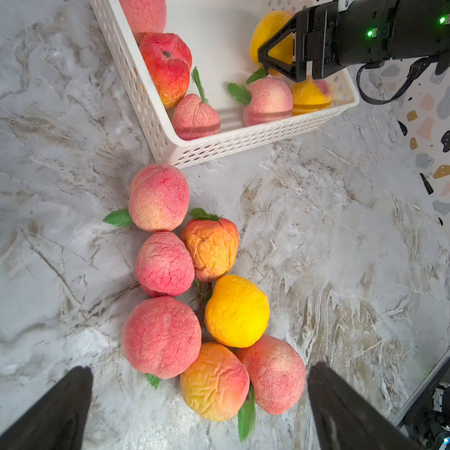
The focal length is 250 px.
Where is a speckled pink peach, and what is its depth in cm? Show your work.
Location: (165, 267)
Edges: (153, 234), (173, 296)
Size in pixels = sqrt((173 - 153)^2 + (296 - 234)^2) = 65 px
Real size: about 6.0 cm
Distance from the camera = focal length * real size / size in pixels = 250 * 6.0 / 65 = 23.1 cm
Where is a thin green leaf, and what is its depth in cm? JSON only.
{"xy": [118, 218], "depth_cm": 28.2}
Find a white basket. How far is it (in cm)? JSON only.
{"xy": [215, 25], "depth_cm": 40.7}
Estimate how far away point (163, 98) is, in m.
0.30
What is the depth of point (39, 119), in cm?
27.3
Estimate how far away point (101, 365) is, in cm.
24.9
